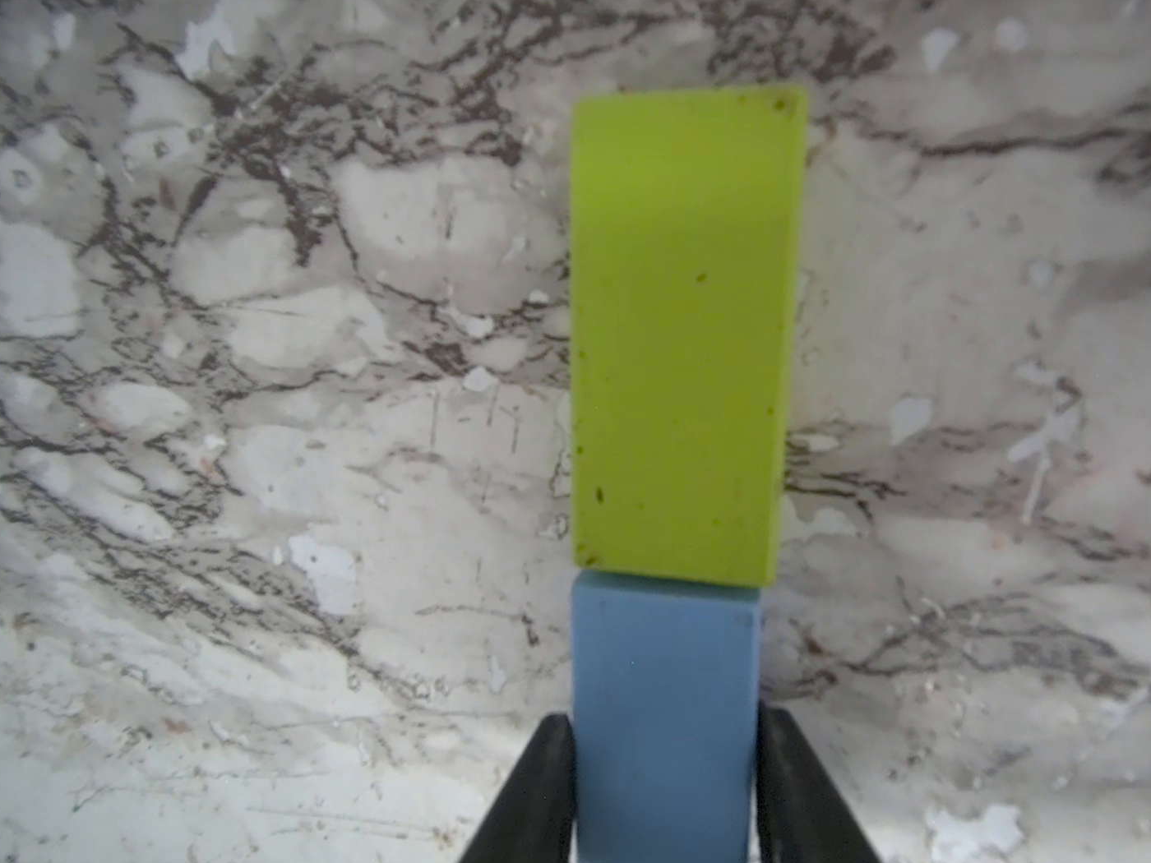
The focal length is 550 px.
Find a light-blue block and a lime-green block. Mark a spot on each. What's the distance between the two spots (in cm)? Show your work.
Light-blue block: pixel (664, 638), depth ≈ 7.9 cm
Lime-green block: pixel (670, 203), depth ≈ 7.1 cm
Offset across the image ≈ 5.5 cm
Depth offset = 7.9 - 7.1 = 0.8 cm
Distance = √(offset across the image² + depth offset²) = √(5.5² + 0.8²) = 5.6 cm
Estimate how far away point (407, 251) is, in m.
0.09
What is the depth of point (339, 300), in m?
0.10
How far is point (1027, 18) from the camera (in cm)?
7.2
